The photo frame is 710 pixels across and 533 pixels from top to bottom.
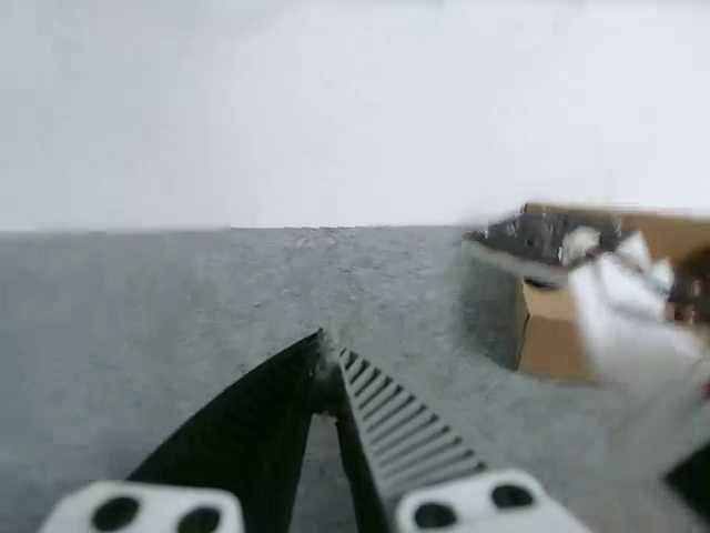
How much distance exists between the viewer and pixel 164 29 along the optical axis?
1.323 ft

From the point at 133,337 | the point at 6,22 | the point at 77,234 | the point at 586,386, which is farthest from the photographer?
the point at 77,234

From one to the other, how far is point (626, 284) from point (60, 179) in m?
0.492

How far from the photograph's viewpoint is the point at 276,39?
40.5cm

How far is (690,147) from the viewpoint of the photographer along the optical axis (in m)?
0.445

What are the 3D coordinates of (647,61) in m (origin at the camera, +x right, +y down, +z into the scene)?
(0.239, -0.167, 0.409)

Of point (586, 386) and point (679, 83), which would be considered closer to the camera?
point (586, 386)

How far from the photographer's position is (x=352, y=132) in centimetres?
44.3

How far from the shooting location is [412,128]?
44.0 cm

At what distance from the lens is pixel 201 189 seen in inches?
18.67

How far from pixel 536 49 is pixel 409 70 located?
4.02 inches

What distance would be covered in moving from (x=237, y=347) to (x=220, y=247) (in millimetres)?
135

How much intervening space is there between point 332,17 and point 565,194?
262 mm

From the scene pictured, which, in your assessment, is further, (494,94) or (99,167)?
(99,167)

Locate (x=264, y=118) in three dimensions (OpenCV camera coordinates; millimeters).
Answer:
(-79, -130, 438)

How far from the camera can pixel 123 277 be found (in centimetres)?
40.8

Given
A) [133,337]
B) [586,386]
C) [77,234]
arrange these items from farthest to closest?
[77,234]
[133,337]
[586,386]

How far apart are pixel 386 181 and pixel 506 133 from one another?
0.113 meters

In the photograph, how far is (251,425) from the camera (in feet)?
0.312

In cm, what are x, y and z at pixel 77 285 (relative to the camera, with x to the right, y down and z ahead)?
(-22.0, 1.5, 39.8)

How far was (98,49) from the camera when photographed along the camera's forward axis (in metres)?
0.412

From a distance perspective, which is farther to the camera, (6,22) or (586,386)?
(6,22)

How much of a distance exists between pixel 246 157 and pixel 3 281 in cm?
22.2
